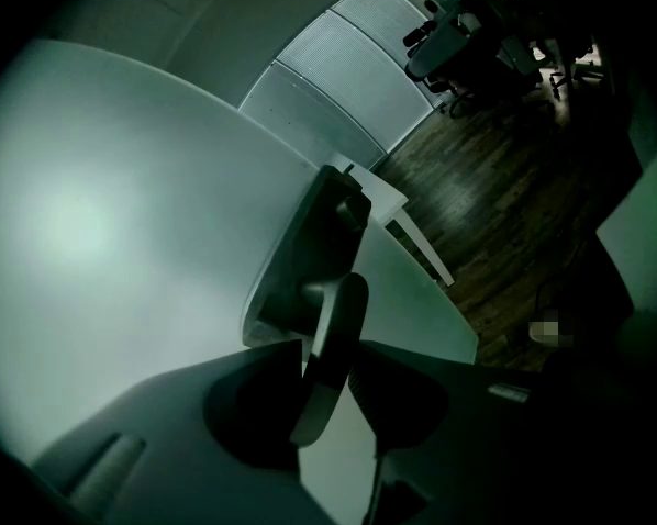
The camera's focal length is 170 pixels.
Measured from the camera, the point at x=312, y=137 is 211 cm away.
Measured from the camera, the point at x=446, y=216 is 114 cm away.
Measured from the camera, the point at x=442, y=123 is 157 cm away.
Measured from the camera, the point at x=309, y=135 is 209 cm away.
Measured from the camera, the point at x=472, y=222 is 94 cm away.
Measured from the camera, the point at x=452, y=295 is 89 cm away.
